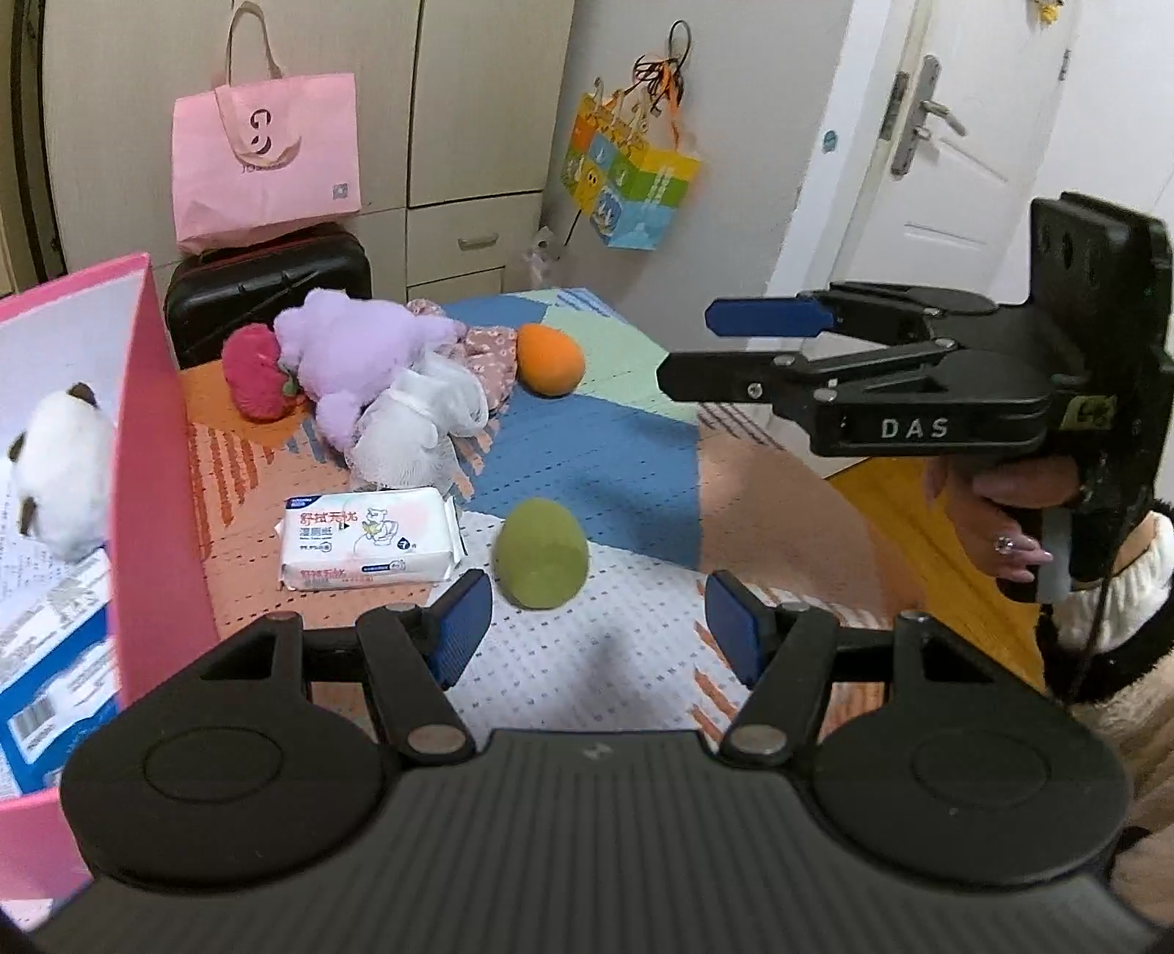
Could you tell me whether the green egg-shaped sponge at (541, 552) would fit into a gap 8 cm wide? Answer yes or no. yes
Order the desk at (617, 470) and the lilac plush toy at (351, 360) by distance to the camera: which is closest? It looks like the lilac plush toy is nearer.
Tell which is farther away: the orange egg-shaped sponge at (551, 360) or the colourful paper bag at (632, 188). It's the colourful paper bag.
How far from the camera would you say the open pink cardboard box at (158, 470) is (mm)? Roughly 174 mm.
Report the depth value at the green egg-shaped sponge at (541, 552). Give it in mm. Looks like 230 mm.
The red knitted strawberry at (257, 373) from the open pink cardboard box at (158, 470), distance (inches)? That's roughly 4.7 in.
